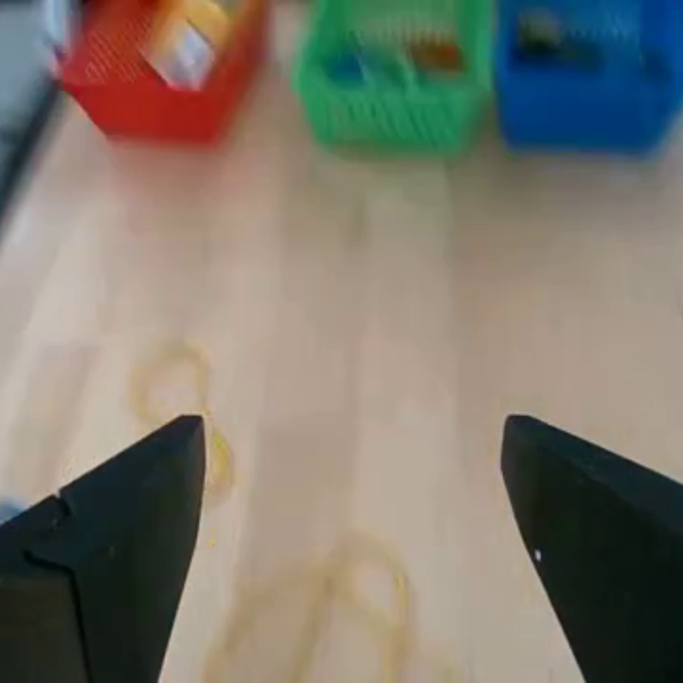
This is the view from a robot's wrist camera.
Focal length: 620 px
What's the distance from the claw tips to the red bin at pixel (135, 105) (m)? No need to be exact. Approximately 0.36 m.
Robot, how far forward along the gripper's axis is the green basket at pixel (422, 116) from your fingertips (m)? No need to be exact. Approximately 0.29 m.
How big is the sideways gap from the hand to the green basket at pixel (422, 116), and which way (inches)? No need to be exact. Right: 2 in.
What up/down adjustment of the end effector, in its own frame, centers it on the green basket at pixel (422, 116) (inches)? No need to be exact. Up: 2 in.
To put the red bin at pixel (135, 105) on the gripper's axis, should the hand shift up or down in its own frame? Up.
